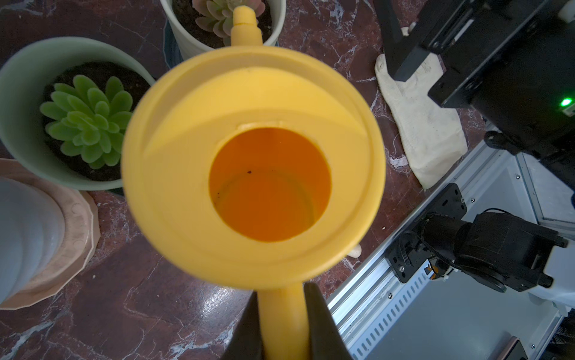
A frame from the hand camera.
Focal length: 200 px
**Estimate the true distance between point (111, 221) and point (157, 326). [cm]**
Around 13.4 centimetres.

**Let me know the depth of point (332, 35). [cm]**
Its depth is about 30.6 centimetres.

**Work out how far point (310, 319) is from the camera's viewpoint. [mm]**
59 millimetres or so.

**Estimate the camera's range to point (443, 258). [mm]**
Roughly 338 millimetres.

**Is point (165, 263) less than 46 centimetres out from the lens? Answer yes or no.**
Yes.

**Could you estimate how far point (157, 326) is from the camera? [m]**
Maybe 0.253 metres.

